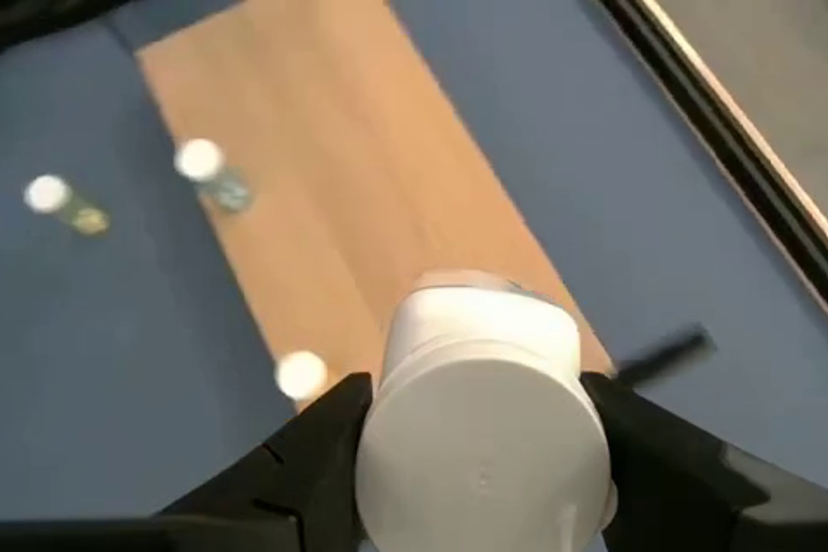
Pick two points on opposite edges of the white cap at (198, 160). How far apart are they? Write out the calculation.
Real size ≈ 3.0 cm
Opposite edges: (175, 160), (222, 160)
Apparent size = 222 - 175 = 47 px
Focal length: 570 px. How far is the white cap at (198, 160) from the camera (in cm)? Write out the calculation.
Distance = focal length * real size / apparent size = 570 * 3.0 / 47 = 36.4 cm
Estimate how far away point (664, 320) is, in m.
0.42
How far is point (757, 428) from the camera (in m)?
0.40
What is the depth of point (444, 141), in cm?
42.0
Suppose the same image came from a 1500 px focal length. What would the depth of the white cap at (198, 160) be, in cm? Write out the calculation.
Distance = focal length * real size / apparent size = 1500 * 3.0 / 47 = 95.7 cm
